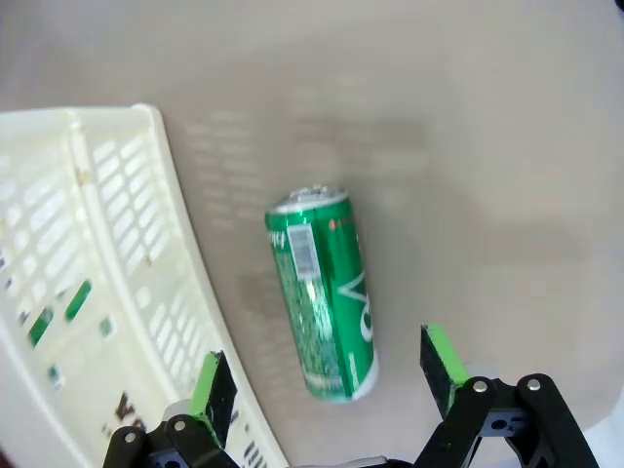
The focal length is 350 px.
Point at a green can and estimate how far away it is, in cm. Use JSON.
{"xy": [322, 297], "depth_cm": 19.0}
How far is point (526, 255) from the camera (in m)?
0.21
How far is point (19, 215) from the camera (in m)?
0.10
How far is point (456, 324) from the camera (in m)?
0.23
